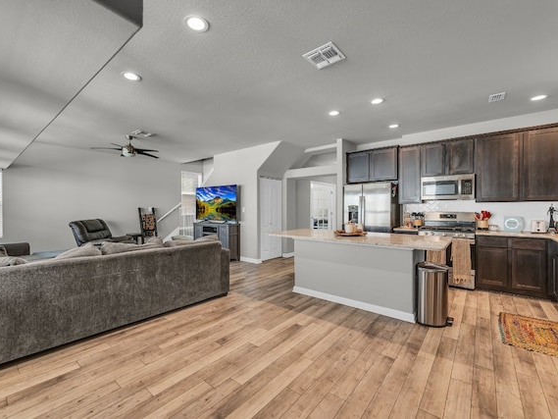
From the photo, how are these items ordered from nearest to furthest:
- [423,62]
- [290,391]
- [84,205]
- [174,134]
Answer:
[290,391] < [423,62] < [174,134] < [84,205]

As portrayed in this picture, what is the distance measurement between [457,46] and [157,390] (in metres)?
3.74

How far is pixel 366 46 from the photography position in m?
2.35

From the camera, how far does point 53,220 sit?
584 centimetres

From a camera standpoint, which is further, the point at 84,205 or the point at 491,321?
the point at 84,205

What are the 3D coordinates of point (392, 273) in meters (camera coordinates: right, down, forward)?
(1.36, 0.76, 3.17)

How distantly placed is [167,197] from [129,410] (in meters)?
6.94

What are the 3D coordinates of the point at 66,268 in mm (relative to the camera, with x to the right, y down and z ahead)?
(-2018, 556, 2374)

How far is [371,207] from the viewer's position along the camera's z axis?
202 inches

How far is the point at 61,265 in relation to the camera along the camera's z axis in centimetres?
235

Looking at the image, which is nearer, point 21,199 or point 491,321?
point 491,321

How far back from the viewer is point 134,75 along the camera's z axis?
8.96ft

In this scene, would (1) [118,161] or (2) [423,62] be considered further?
(1) [118,161]

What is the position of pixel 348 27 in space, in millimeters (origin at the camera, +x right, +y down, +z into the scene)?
(551, -1451, 2101)

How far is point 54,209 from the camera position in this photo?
585 cm

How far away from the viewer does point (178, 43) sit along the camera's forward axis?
7.32 ft

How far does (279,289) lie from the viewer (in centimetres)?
414

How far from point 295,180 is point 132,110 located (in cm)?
428

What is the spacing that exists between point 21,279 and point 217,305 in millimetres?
2023

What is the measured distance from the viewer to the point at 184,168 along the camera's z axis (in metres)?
8.33

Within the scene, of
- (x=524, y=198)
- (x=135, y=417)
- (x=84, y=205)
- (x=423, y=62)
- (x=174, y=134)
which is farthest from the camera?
(x=84, y=205)

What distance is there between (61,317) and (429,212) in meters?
5.60

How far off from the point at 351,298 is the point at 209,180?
5.14 metres
